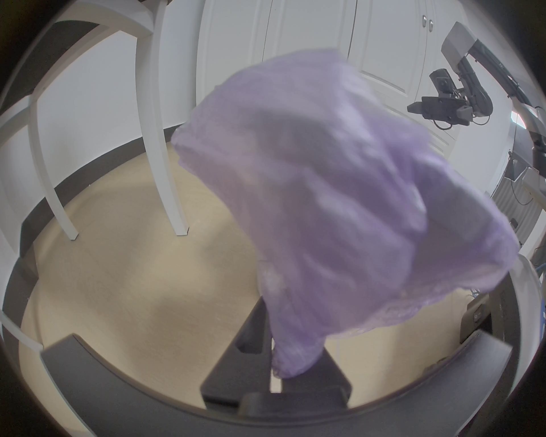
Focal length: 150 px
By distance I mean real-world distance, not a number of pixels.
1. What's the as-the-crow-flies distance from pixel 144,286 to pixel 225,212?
Approx. 24.3 centimeters
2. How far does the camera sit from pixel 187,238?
Approx. 28.4 centimeters
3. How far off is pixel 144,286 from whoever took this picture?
Approx. 19.1 centimeters
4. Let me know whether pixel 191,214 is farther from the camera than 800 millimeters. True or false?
False
